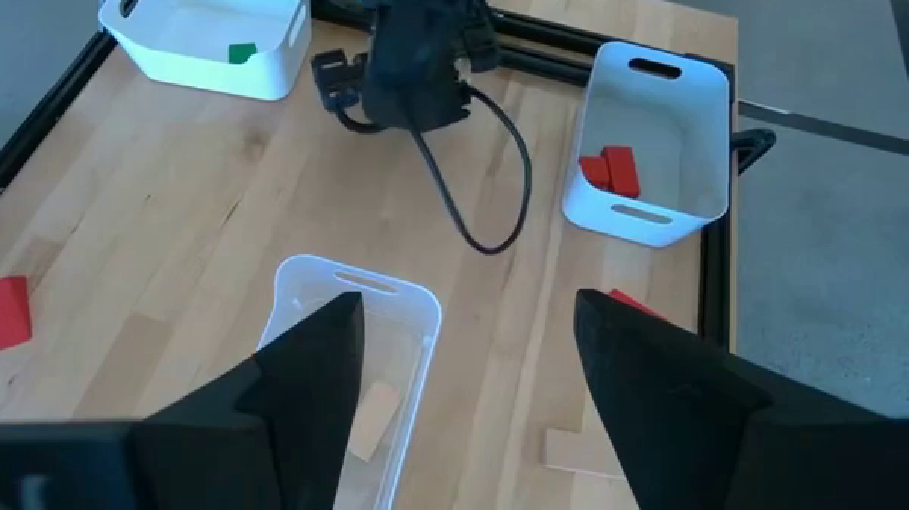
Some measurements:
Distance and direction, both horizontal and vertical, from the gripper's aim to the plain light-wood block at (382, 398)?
4.6 centimetres to the left, then 22.5 centimetres down
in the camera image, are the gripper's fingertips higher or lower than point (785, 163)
lower
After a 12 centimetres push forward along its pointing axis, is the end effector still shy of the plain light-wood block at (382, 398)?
yes
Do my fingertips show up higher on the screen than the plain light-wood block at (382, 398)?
yes
